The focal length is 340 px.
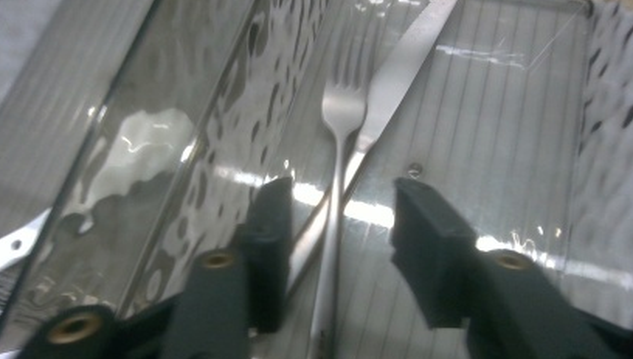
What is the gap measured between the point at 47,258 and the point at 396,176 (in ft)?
0.487

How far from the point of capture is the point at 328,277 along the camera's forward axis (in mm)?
163

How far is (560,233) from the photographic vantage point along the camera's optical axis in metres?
0.158

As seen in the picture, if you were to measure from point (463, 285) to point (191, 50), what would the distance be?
148mm

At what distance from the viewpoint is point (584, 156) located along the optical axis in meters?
0.161

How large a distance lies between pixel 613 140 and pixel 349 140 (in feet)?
0.380

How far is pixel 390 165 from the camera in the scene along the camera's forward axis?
17.8 centimetres

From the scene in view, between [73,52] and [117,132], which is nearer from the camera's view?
[117,132]

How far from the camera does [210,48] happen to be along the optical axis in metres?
0.169

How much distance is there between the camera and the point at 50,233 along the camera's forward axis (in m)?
0.106

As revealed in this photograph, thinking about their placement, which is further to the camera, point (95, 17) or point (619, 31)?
point (95, 17)

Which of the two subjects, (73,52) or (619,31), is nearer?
(619,31)

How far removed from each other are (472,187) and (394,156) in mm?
41

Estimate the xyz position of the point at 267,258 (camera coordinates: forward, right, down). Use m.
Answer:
(0.073, -0.011, 0.017)

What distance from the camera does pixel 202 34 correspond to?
0.161 metres

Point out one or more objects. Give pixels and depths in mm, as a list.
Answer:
- metal fork (342, 112): 189 mm
- knife (407, 66): 193 mm

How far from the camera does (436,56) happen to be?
193mm

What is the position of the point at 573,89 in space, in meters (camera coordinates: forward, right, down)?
(0.179, 0.136, -0.048)
